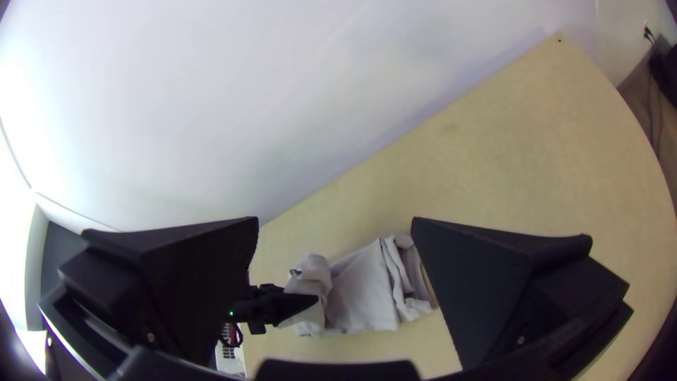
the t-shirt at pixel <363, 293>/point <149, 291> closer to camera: point <149, 291>
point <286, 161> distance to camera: 24.7 inches
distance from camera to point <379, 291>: 14.6 inches
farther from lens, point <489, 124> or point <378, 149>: point <378, 149>
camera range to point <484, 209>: 12.3 inches
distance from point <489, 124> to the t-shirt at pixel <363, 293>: 14.3 inches
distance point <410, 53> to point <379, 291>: 16.9 inches
